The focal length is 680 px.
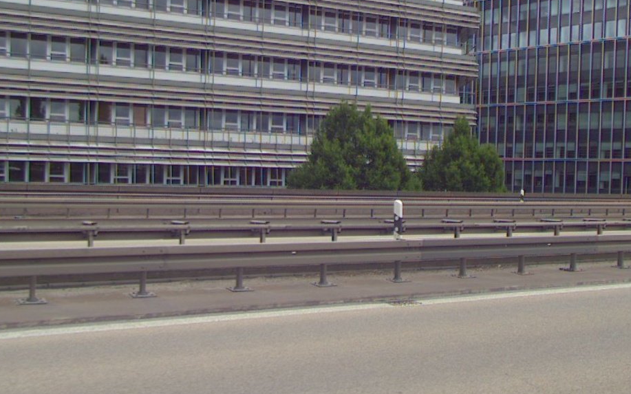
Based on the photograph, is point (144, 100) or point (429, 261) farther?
point (144, 100)

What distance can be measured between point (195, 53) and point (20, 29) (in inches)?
490

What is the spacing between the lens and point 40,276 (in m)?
8.61

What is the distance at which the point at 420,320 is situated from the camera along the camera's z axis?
25.1ft

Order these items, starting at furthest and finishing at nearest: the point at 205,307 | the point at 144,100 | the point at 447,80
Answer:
the point at 447,80
the point at 144,100
the point at 205,307

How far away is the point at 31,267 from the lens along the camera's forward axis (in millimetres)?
7534

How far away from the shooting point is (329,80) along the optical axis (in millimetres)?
56885

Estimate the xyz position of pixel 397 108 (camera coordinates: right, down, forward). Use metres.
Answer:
(7.02, -7.29, 58.23)

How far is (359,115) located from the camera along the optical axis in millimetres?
37930

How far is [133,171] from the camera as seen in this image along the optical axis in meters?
50.3

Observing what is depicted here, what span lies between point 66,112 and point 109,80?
3832 millimetres

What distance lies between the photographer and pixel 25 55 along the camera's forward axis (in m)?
46.5

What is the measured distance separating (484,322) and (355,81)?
5145cm

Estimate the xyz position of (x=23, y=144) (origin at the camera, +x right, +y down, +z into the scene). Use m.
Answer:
(-20.43, -3.53, 46.76)

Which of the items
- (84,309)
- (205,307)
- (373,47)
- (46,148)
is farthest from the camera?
(373,47)

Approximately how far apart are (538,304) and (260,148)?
1834 inches

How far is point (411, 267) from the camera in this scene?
448 inches

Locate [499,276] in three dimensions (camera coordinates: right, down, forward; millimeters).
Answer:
(2885, 1210, 10769)

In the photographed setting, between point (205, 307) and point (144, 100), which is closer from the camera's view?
point (205, 307)

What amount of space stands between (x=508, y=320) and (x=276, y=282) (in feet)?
10.7

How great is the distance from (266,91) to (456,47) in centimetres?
2002

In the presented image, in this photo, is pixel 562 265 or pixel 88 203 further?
pixel 88 203

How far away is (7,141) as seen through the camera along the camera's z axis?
45.1 meters
